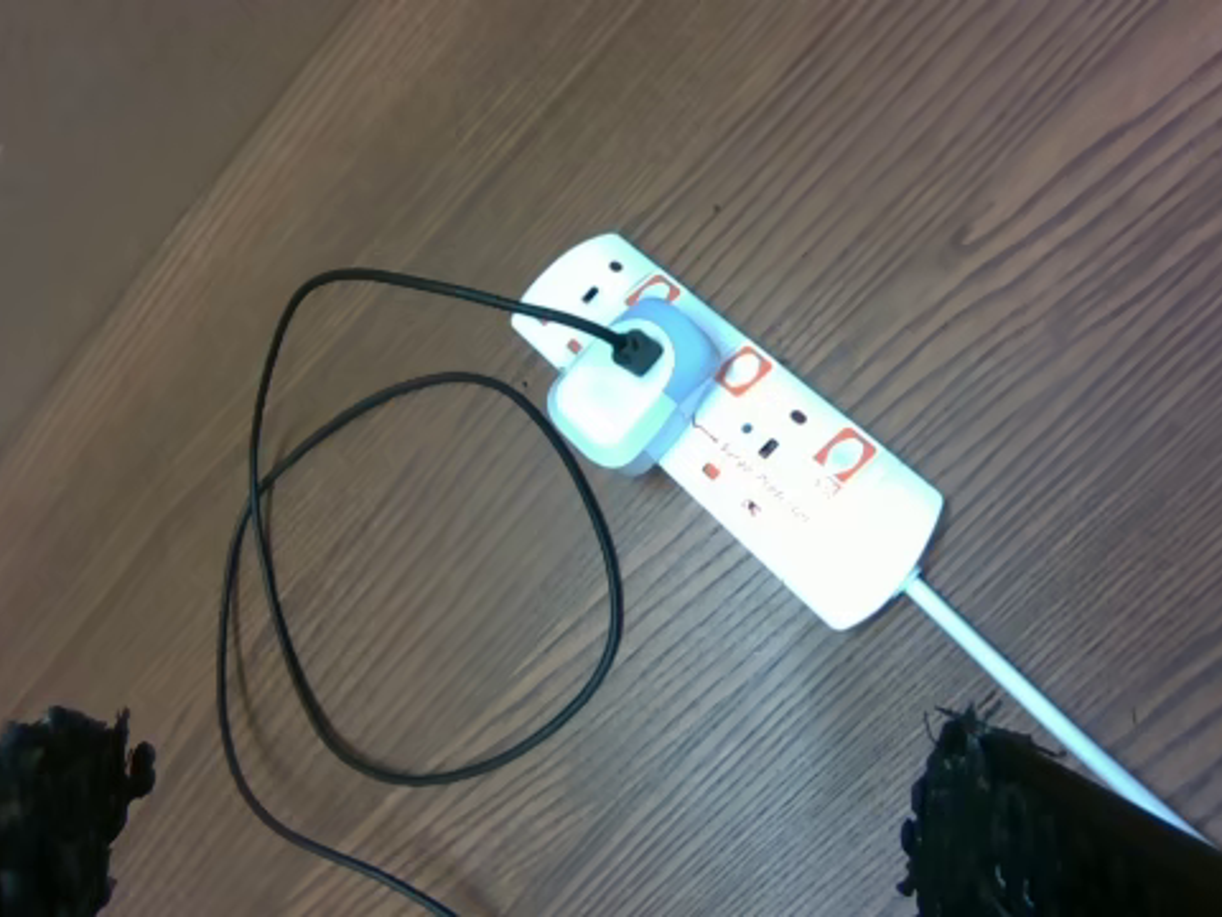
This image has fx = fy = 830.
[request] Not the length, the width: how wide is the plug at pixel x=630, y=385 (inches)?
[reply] 2.7 inches
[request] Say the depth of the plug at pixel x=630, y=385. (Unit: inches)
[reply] 13.0 inches
